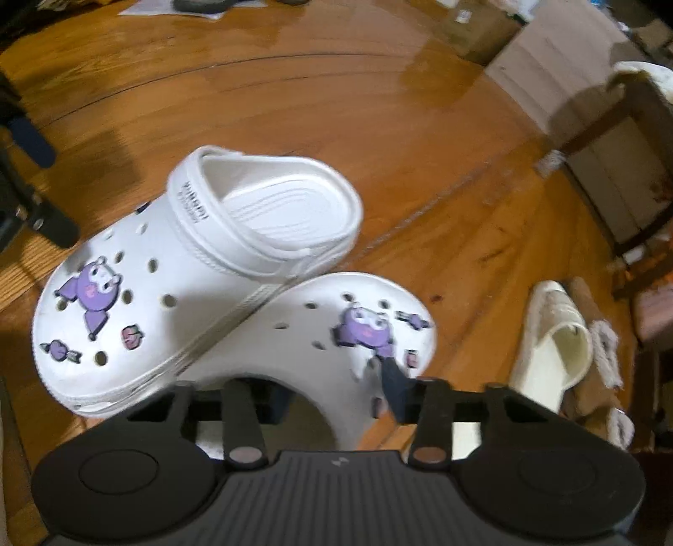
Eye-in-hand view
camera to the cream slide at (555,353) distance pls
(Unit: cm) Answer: about 34.5 cm
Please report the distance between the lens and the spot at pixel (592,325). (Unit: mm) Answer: about 346 mm
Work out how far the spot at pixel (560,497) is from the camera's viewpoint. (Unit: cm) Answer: about 3.6 cm
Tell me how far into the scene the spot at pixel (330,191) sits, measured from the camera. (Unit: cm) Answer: about 25.1 cm
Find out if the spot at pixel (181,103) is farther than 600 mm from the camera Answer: no
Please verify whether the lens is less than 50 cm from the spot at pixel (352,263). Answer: yes
